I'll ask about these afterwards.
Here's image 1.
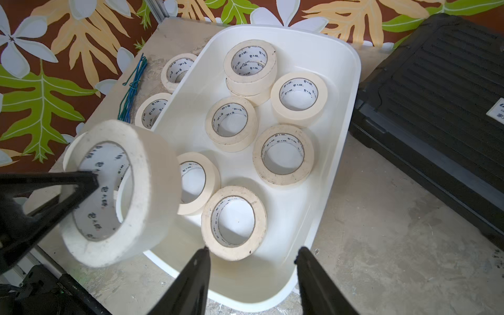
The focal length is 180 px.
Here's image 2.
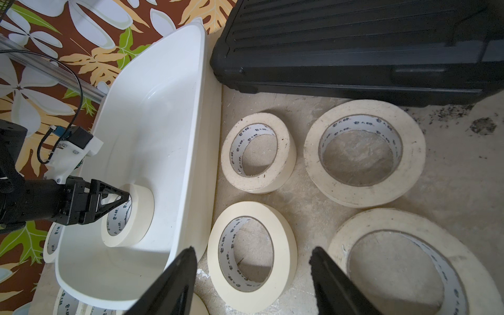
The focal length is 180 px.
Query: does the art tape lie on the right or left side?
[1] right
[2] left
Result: 1
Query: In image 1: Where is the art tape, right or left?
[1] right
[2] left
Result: 2
